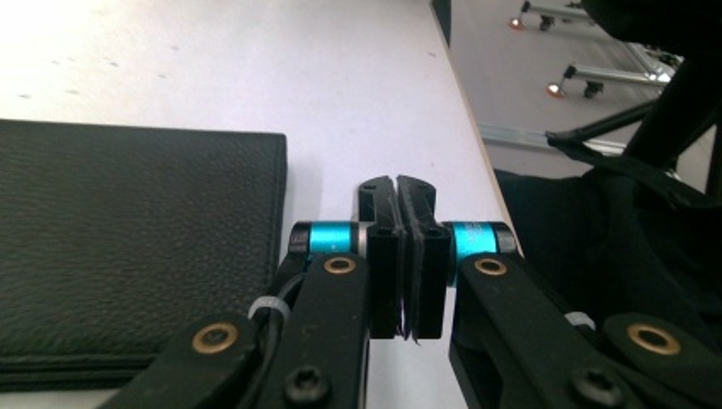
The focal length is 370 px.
Behind pixel 57,305, at a greater camera distance, sits pixel 254,38, by 13.2 cm.
In the comparison between pixel 29,34 and pixel 419,236, the closer to the camera is pixel 419,236.
Pixel 320,270 lies at a distance from pixel 428,97 of about 17.4 cm.
Taking depth into account, pixel 57,305 and pixel 29,34 are 18.6 cm apart.
